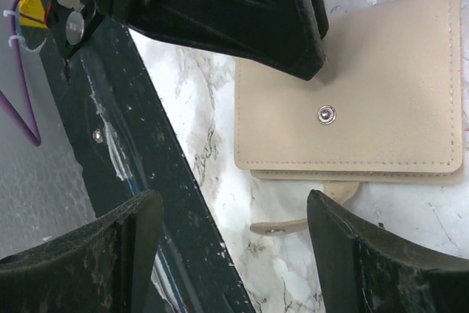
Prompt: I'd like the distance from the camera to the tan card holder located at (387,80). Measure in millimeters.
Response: 132 mm.

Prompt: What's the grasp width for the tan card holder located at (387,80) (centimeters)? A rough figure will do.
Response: 10 cm.

